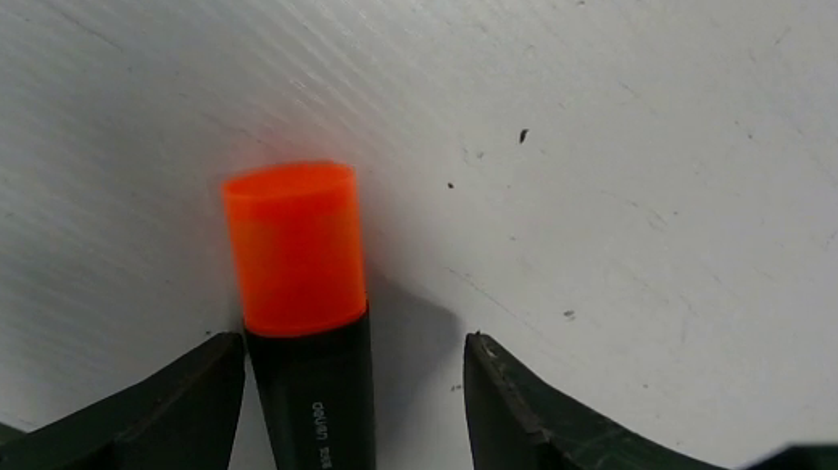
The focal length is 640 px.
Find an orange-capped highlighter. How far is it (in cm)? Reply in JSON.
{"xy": [294, 214], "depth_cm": 12.3}
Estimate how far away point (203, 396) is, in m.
0.12
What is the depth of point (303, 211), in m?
0.12
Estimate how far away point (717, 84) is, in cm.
13.9
